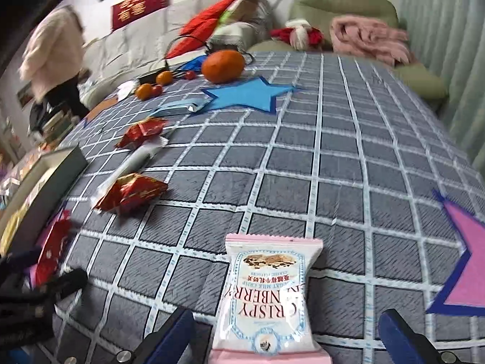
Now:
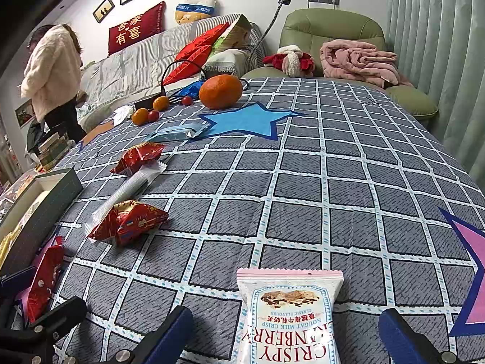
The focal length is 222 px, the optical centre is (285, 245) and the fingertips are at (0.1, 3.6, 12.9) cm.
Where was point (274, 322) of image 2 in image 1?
[253, 281]
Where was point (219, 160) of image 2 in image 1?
[218, 134]
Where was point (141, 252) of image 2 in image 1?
[142, 221]
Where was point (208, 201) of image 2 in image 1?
[205, 173]
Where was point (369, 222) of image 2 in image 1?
[355, 197]
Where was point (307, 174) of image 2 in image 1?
[300, 149]
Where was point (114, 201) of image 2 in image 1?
[118, 174]
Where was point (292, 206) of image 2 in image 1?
[283, 179]
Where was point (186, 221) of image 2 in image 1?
[184, 191]
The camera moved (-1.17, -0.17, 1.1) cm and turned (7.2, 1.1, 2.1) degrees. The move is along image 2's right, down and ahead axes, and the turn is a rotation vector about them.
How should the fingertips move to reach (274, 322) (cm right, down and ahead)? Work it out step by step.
Same point in image 1: (253, 281)
Lens distortion: small
With the camera's turn undone = (253, 281) rotated by (-7.2, -1.1, -2.1) degrees = (250, 312)
Parallax in x = 250 - 274 = -24 px
Pixels from centre = 250 - 285 = -35 px
Depth = (focal length * move right - pixels from centre * move ahead) / parallax = (222 * (-1.17) - (-35) * 1.1) / (-24) = (-259.74 - (-38.5)) / (-24) = -221.24 / (-24) = 9.2 cm
Right of the camera = (x - centre x) * depth / focal length = (274 - 285) * 9.2 / 222 = -0.5 cm
Down from the camera = (y - centre y) * depth / focal length = (322 - 245) * 9.2 / 222 = 3.2 cm
Offset = (right, down, depth) - fingertips = (-0.5, 3.2, 9.2) - (0.1, 3.6, 12.9) = (-0.6, -0.4, -3.7) cm
Is that point where the fingertips would close? maybe
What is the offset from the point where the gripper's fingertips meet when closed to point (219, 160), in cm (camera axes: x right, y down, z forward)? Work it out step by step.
Same point in image 1: (218, 134)
Lens distortion: too large to triangulate
Depth by eye ~ 20.3 cm
Right of the camera ~ -6.6 cm
Down from the camera ~ -8.4 cm
Offset = (right, down, depth) - fingertips = (-6.6, -8.4, 20.3) - (0.1, 3.6, 12.9) = (-6.7, -12.0, 7.4) cm
Is that point where the fingertips would close? no
